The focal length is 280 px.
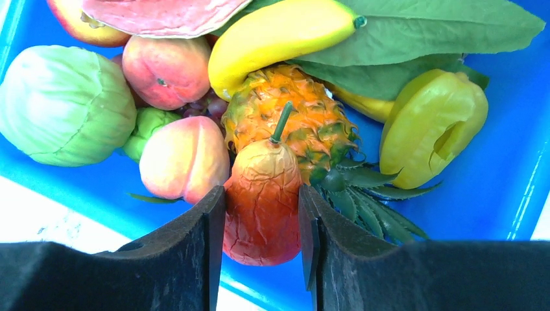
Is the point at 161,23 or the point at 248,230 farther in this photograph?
the point at 161,23

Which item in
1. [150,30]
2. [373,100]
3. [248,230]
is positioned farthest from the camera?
[373,100]

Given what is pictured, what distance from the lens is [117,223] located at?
0.198 metres

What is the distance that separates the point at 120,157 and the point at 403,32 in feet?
0.878

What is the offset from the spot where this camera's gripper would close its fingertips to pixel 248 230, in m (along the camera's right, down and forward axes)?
(-0.007, 0.018, -0.010)

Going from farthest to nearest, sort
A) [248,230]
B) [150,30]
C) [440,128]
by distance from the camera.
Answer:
[150,30] > [440,128] > [248,230]

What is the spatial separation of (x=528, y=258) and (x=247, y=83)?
0.676 feet

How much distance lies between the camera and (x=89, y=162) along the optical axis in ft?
0.737

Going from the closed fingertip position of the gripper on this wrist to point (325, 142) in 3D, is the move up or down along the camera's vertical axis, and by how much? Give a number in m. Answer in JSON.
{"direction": "up", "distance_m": 0.029}

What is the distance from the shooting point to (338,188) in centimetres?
22.1

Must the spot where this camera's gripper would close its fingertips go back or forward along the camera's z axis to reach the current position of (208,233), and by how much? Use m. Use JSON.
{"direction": "back", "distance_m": 0.054}

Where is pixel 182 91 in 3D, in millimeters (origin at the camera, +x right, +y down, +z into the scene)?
(-83, -59, 247)

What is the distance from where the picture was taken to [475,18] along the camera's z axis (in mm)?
152

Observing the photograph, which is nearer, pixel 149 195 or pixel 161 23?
pixel 161 23

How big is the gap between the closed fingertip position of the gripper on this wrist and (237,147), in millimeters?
87

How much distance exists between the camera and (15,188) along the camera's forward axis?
1.256 feet

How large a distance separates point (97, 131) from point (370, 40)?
203mm

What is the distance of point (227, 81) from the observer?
0.747 ft

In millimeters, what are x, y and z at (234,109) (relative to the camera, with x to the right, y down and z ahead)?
(-33, -37, 219)

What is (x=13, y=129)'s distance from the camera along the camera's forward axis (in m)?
0.199

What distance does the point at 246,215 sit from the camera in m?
0.137

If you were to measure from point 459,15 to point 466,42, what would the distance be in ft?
0.049

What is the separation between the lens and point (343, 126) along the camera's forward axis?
20.8 centimetres

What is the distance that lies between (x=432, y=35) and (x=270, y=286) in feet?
0.591

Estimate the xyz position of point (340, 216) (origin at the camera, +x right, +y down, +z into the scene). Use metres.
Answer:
(0.023, 0.021, 0.100)

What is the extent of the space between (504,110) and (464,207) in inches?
2.63
